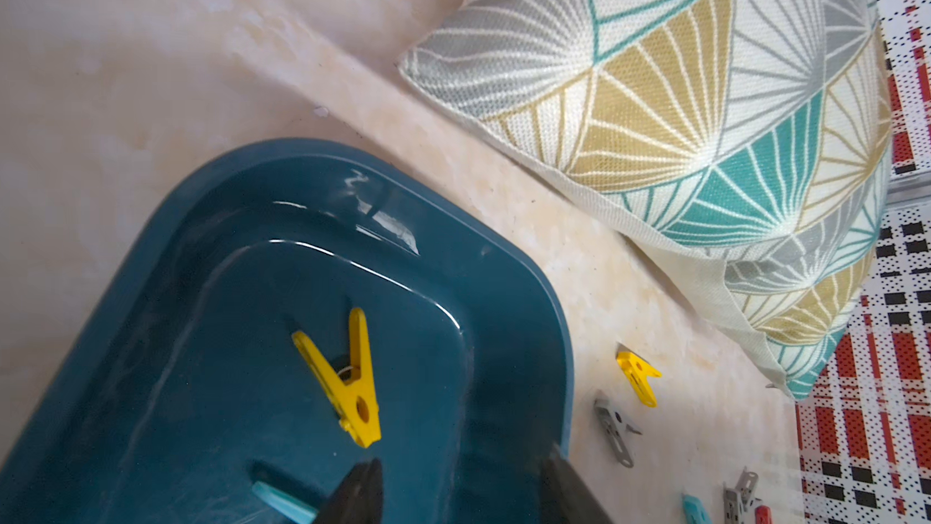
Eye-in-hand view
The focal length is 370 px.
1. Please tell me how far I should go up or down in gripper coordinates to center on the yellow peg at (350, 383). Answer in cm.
down by 2.5 cm
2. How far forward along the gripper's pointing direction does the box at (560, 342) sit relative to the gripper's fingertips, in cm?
7.8 cm
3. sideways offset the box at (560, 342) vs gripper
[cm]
right by 4.7 cm
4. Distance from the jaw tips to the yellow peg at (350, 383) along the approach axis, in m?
0.060 m
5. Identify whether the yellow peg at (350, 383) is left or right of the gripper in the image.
left
